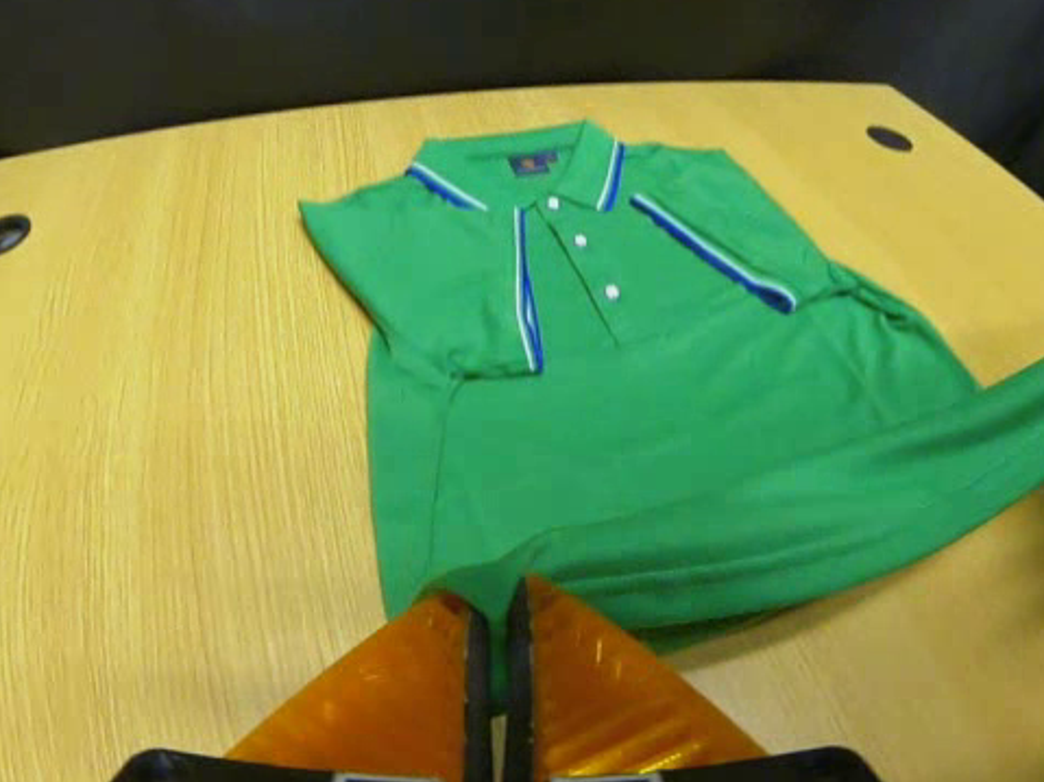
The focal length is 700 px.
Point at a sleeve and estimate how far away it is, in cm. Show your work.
Pixel: (415, 251)
Edges: (346, 291), (519, 269)
Size in pixels = sqrt((519 - 346)^2 + (291 - 269)^2) = 174 px
Real size: about 10.0 cm
Depth = focal length * real size / size in pixels = 700 * 10.0 / 174 = 40.2 cm
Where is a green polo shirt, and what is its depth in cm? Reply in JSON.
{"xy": [685, 425], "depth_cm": 32.7}
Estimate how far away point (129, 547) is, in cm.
25.3
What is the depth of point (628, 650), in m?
0.111
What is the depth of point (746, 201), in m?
0.489
